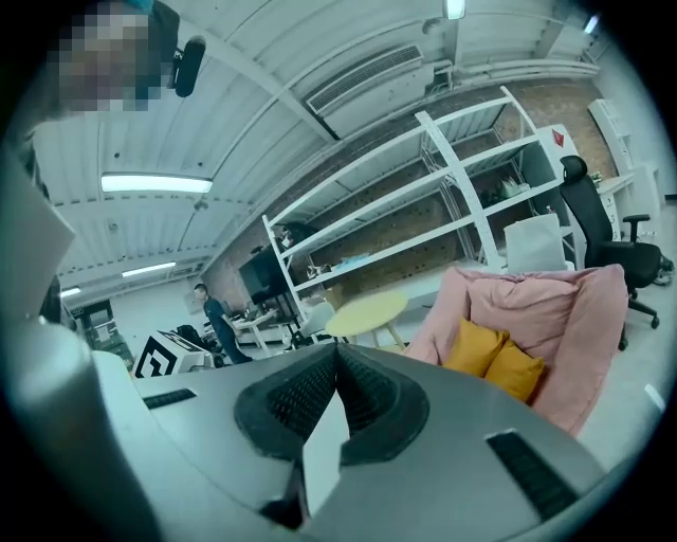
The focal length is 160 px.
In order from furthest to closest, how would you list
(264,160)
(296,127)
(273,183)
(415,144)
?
(273,183) → (264,160) → (296,127) → (415,144)

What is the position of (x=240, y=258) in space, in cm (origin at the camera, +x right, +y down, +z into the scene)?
(-218.4, -22.8, 323.0)

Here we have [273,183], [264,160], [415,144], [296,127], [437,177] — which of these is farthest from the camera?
[273,183]

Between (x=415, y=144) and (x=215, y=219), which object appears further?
(x=215, y=219)

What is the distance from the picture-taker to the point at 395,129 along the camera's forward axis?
5.192ft

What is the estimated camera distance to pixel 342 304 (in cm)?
183.0

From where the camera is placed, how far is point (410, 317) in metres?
1.85

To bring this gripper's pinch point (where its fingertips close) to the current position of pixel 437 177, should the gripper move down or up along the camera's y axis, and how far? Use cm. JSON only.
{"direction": "up", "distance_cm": 77.6}

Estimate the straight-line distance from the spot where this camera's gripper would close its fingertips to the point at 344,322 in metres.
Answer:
0.98

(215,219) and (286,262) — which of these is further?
(215,219)

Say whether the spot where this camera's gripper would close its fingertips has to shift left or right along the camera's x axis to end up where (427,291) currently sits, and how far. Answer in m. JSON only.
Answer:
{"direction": "right", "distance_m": 0.752}

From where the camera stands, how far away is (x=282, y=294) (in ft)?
8.03

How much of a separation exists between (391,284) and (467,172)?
4.961 feet

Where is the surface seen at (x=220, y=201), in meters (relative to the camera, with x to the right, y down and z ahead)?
(-2.044, -1.166, 2.275)

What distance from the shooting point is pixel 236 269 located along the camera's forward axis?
337.5cm

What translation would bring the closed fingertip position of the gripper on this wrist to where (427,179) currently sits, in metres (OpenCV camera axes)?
(0.711, -0.761, 0.964)

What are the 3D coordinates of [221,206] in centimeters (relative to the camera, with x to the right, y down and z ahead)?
(-212.2, -112.6, 241.0)

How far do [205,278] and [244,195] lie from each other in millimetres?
3623

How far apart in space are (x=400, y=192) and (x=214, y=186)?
8.503ft

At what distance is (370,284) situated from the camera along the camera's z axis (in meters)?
2.11

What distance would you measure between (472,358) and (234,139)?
2.60 m

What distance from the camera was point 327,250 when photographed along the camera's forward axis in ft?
7.47

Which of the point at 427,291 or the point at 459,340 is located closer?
the point at 459,340

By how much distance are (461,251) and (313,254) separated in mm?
1971

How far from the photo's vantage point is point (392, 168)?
1.65 meters

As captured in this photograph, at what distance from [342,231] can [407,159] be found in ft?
3.73

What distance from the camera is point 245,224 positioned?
2822 mm
